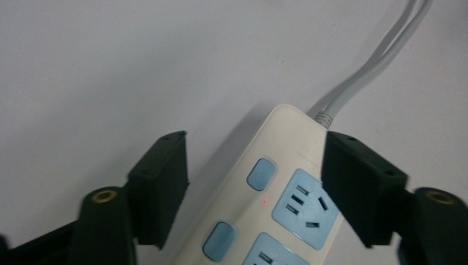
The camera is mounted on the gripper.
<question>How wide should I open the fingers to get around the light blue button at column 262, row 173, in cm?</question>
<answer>Approximately 1.2 cm</answer>
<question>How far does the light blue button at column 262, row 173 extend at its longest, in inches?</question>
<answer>Approximately 0.7 in</answer>
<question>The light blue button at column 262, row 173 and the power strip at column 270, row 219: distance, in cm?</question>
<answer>Approximately 2.5 cm</answer>
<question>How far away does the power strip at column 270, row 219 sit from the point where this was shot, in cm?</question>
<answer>Approximately 13.3 cm</answer>
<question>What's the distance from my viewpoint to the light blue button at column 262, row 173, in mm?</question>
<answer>Approximately 140 mm</answer>
